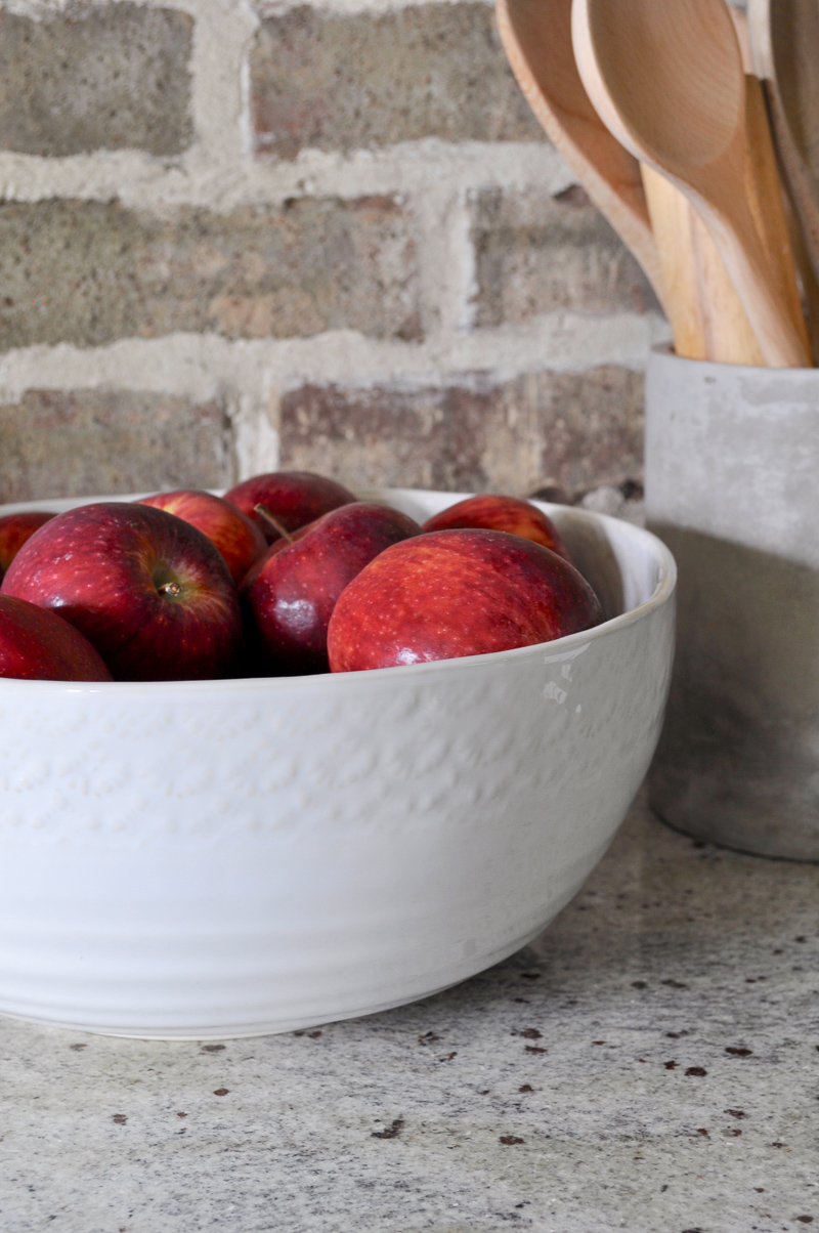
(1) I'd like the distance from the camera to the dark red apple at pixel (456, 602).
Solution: Somewhere near 55.0 cm.
